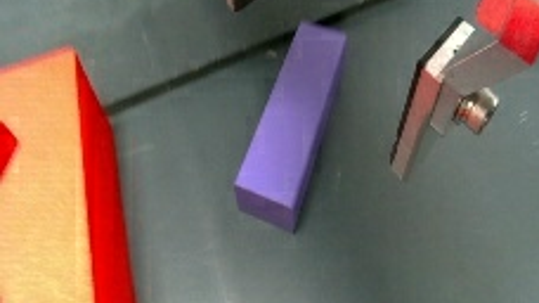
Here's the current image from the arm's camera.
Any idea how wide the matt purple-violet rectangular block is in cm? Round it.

3 cm

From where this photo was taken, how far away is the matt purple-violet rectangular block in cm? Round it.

19 cm

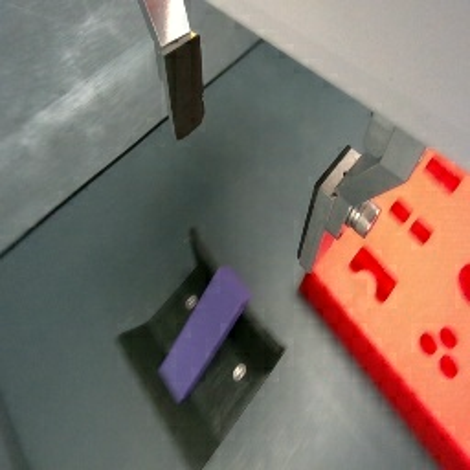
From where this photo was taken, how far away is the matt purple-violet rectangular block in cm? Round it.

25 cm

